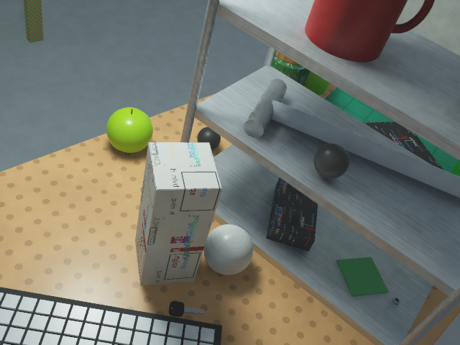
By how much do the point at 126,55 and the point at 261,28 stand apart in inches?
75.09

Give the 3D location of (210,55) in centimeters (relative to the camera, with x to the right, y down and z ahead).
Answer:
(-10.1, -59.9, 246.0)

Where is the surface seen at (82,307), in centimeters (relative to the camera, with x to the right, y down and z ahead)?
(-17.2, 15.7, 55.8)

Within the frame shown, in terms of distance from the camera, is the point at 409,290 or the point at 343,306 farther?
the point at 409,290

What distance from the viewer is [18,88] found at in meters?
1.96

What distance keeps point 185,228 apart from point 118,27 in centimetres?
213.7

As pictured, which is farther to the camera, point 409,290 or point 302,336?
point 409,290

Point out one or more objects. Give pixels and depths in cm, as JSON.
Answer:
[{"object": "ball", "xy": [228, 249], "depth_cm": 60.9}, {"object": "box", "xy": [292, 217], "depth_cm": 69.8}]

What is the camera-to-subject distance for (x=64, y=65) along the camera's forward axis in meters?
2.13

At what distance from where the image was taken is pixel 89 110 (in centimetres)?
196.4

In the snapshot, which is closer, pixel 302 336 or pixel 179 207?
pixel 179 207

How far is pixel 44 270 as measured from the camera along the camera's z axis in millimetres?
598

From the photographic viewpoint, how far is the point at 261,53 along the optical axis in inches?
101.89

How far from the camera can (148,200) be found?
537mm

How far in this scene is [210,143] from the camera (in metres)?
0.79

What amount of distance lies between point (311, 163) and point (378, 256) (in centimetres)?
21.6

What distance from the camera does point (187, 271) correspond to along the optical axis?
61.1 cm

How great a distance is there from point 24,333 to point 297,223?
377 mm
